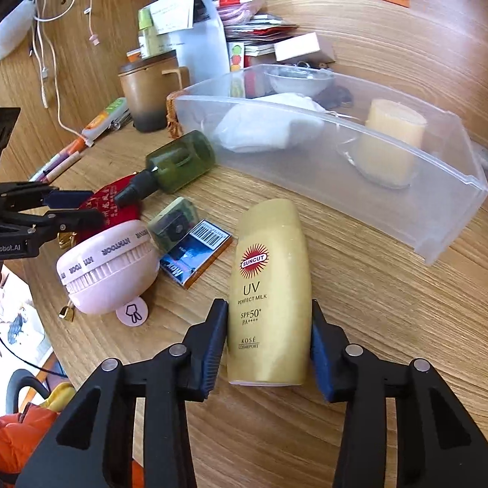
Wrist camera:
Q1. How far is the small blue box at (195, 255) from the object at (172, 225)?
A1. 1.0 in

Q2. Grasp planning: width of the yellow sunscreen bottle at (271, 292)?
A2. 1.6 in

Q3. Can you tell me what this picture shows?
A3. A black robot gripper reaches around a gold bottle on a wooden table, with a clear plastic bin and assorted small items behind it.

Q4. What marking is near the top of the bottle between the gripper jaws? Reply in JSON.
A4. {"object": "bottle", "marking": "red sunburst logo with the word SUNCUT"}

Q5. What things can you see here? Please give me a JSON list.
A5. ["gold sunscreen bottle", "black gripper jaws", "wooden table", "clear plastic bin", "green bottle with a dark cap", "pale pink rounded item", "small blue packet with a barcode", "pale candle-like cylinder", "white cables", "pens"]

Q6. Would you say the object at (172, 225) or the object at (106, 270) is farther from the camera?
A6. the object at (172, 225)

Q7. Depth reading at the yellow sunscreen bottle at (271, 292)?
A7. 3.9 in

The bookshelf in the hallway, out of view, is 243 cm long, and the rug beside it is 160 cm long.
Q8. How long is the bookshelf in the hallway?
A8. The bookshelf in the hallway is 243 cm long.

